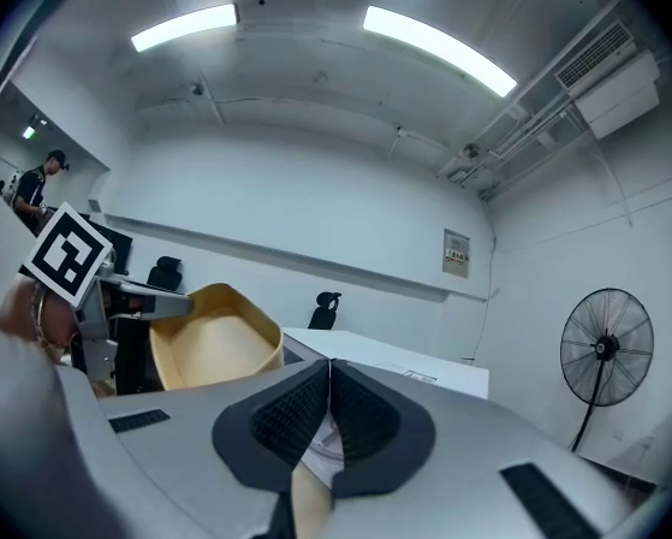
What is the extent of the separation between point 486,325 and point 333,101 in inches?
133.98

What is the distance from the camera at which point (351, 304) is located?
1.95m

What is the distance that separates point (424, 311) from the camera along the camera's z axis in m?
2.08

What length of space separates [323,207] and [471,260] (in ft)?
6.84

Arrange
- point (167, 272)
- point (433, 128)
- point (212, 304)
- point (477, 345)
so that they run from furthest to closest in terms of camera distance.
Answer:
point (477, 345)
point (433, 128)
point (167, 272)
point (212, 304)

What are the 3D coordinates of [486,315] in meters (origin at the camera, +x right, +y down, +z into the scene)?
(2.070, 0.642, 2.057)

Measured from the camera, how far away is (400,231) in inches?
79.82

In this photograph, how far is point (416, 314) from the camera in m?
2.06

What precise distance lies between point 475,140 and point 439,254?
142.2cm

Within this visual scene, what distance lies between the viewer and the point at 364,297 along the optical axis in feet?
6.50

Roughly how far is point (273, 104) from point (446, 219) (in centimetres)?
262.3

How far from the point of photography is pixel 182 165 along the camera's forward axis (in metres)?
1.71

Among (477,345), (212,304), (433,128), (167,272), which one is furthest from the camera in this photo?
(477,345)

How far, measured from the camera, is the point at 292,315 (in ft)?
6.04

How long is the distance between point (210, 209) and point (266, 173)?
751mm

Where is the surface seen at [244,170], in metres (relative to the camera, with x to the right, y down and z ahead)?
(-1.071, -1.167, 1.830)

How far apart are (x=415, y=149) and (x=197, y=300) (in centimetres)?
272.4

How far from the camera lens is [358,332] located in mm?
1924

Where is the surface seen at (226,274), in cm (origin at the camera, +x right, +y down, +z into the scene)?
(-117.7, 6.1, 177.3)

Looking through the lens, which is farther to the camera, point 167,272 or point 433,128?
point 433,128

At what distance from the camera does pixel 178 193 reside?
65.97 inches

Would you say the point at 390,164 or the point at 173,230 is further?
the point at 390,164
